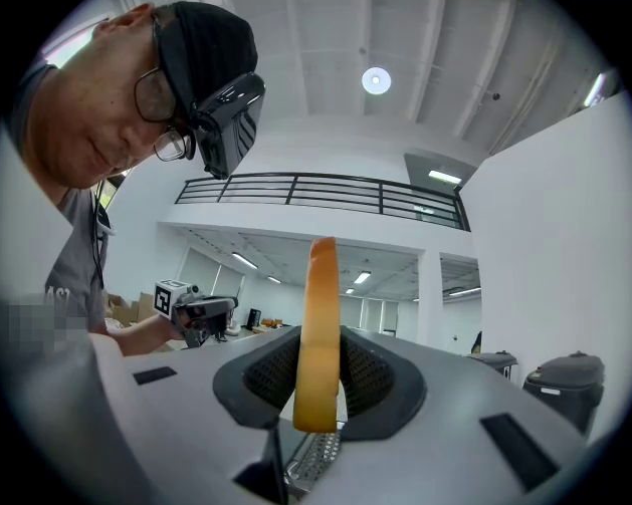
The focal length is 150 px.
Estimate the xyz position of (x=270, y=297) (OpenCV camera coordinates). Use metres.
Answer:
(-2.208, 2.203, 7.068)

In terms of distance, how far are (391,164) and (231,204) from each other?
326.2cm

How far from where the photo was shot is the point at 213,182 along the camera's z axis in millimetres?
2899

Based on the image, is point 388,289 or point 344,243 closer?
point 344,243

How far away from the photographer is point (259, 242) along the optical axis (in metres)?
3.27

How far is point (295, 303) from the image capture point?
6.96 metres

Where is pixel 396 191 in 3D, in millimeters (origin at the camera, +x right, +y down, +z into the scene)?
(1435, -1103, 2412)

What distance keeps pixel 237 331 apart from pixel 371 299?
608.6 centimetres

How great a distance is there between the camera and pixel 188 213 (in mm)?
2428

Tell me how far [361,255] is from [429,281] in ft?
4.92

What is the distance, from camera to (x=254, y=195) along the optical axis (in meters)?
2.56

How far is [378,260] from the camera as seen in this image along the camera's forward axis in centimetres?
306.3

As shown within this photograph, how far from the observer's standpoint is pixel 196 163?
319.3cm

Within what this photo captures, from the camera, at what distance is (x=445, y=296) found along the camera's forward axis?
4230mm

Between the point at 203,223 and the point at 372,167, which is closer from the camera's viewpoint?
the point at 203,223

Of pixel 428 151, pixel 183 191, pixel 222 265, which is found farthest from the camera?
pixel 222 265

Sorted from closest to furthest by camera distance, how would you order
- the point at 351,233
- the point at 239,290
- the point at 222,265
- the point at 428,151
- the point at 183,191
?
1. the point at 351,233
2. the point at 428,151
3. the point at 183,191
4. the point at 222,265
5. the point at 239,290

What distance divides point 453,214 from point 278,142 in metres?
4.07

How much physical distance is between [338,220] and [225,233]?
243.8 cm

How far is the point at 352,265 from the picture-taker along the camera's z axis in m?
3.58

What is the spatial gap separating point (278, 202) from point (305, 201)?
0.47m

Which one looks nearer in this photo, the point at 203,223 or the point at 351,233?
the point at 351,233

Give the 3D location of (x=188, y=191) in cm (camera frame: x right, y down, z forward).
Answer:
(-309.6, -148.4, 290.9)
